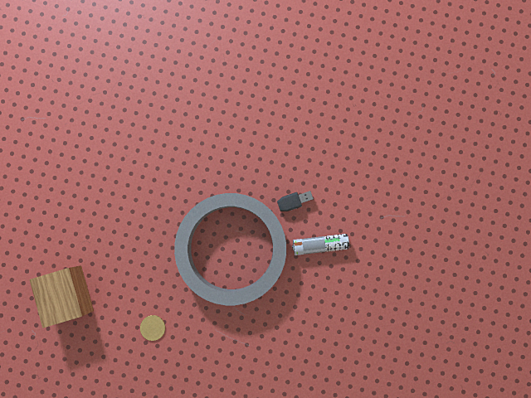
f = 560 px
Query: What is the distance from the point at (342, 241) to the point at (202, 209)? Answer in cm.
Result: 12.9
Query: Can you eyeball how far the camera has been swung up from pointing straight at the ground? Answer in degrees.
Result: 3
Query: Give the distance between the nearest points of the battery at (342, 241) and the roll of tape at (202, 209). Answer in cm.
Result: 0.6
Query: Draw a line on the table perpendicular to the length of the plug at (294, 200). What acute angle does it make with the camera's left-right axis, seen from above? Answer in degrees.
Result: 67
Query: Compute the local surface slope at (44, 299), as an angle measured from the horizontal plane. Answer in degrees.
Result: 0
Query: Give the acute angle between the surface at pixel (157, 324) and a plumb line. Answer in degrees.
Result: 90
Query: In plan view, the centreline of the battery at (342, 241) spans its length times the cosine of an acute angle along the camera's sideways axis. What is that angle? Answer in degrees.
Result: 7
